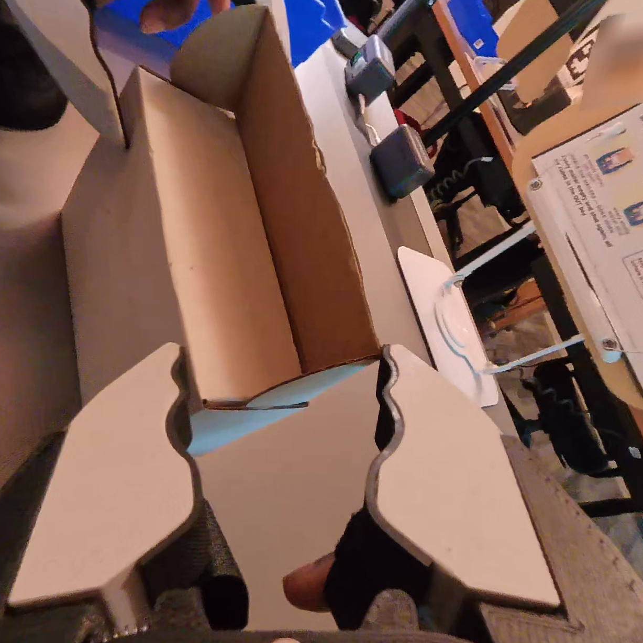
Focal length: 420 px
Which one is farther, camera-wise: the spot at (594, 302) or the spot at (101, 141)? the spot at (594, 302)
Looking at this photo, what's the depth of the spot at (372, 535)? approx. 71 millimetres
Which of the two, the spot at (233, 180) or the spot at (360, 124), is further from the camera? the spot at (360, 124)
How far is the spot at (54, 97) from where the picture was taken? approx. 260 millimetres
